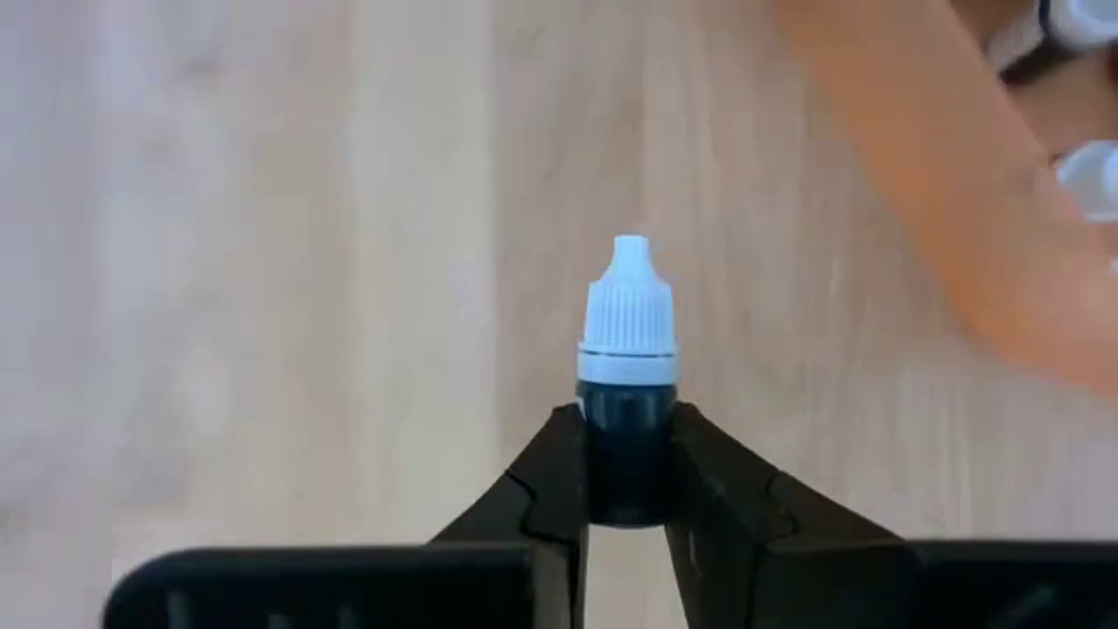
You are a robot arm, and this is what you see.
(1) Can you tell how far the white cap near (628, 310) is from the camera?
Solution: ~0.10 meters.
